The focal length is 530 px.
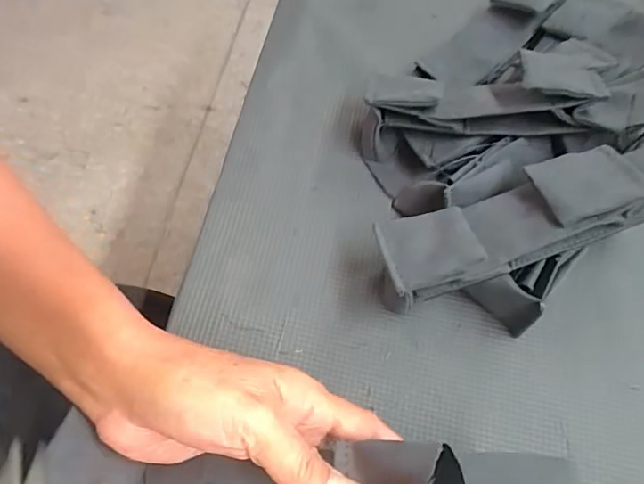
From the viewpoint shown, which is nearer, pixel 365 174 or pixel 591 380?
pixel 591 380

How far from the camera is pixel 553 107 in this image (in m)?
0.330

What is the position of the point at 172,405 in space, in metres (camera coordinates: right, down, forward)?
(-0.055, 0.060, 0.190)

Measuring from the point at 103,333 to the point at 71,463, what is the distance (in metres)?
0.053

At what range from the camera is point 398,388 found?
0.310m

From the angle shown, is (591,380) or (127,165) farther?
(127,165)

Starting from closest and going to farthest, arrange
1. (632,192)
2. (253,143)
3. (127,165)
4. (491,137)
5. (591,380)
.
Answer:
1. (632,192)
2. (591,380)
3. (491,137)
4. (253,143)
5. (127,165)

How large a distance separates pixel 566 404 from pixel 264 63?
33.2cm

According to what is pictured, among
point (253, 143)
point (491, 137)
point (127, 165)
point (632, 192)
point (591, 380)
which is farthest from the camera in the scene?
point (127, 165)

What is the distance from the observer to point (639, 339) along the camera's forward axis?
32.9 cm

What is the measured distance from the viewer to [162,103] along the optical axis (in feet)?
5.290

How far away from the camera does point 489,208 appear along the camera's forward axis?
31.7 centimetres

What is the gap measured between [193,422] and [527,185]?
0.761ft

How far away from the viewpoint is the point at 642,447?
303mm

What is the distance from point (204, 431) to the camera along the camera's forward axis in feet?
0.618

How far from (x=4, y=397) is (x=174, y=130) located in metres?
1.365

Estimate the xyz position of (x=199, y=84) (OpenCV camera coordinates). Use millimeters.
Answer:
(-378, -484, 1618)

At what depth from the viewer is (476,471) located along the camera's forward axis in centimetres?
23.0

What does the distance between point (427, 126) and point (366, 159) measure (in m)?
0.051

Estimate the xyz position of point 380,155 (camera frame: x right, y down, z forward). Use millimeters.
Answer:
(41, -61, 377)

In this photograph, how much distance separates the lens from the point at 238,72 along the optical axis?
1.653 m

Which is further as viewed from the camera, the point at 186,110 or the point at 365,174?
the point at 186,110

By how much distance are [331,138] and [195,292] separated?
15.6cm
